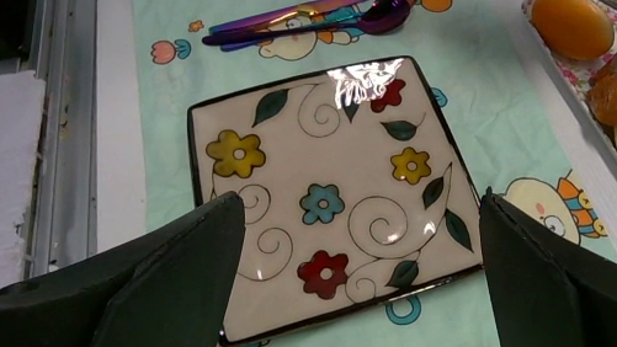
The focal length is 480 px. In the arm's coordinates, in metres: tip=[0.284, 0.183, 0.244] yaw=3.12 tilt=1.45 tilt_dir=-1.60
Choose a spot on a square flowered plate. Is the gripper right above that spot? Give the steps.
Square flowered plate: pixel (333, 181)
Going straight down, the gripper lands at: (359, 345)
Error right in the picture ≈ -0.026 m
Error up in the picture ≈ 0.125 m
Picture right, in the arm's axes = (cos(yaw), sin(yaw)) = (cos(3.12), sin(3.12)) = (-1.000, 0.022)
Picture up, in the arm's axes = (-sin(yaw), cos(yaw)) = (-0.022, -1.000)
Move = error right * picture right + error up * picture up = -0.026 * (-1.000, 0.022) + 0.125 * (-0.022, -1.000) = (0.023, -0.126) m
New position = tip + move = (0.284, 0.183) + (0.023, -0.126) = (0.307, 0.057) m
Length of the move = sqrt(0.023^2 + (-0.126)^2) = 0.128 m
Lined up (within 0.02 m)? 0.128 >= 0.02, so no
